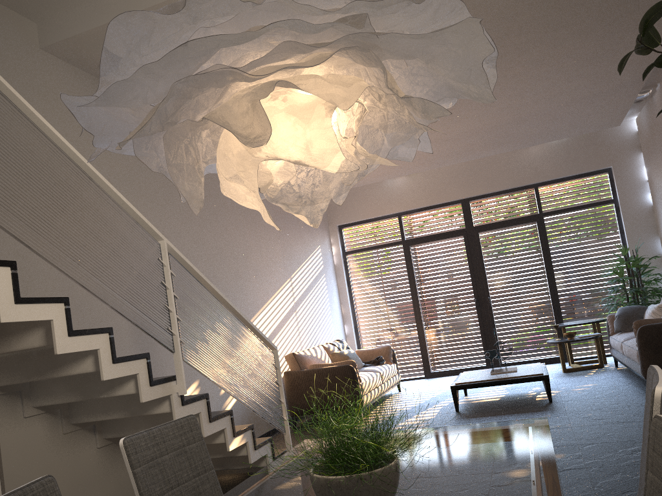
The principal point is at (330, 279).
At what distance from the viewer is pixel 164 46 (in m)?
1.28

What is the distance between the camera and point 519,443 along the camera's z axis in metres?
1.85

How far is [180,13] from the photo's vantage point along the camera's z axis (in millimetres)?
1174

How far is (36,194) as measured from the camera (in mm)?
2748

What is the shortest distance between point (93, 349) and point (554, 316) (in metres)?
7.83

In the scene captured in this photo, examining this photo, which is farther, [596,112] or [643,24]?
[596,112]

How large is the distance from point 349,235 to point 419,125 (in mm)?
8778

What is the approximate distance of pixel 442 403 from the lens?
708 cm

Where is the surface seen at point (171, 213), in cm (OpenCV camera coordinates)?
(-155, -64, 555)

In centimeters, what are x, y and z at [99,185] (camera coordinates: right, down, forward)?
(-131, -53, 324)

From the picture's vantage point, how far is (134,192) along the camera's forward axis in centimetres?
506

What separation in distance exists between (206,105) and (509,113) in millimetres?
6441

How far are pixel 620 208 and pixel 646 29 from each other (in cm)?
569

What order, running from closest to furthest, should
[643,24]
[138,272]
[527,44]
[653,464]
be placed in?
[653,464], [138,272], [643,24], [527,44]

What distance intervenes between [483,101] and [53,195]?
224 centimetres

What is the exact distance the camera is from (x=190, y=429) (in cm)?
227

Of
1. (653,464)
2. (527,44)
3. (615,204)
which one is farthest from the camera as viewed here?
(615,204)

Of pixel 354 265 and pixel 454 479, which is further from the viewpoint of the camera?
pixel 354 265

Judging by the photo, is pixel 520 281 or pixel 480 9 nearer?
pixel 480 9

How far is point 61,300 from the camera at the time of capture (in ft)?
9.31

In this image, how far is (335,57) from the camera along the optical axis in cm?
140

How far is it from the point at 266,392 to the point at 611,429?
280cm

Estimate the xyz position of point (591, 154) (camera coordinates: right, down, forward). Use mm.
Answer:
(4075, -1956, 8964)
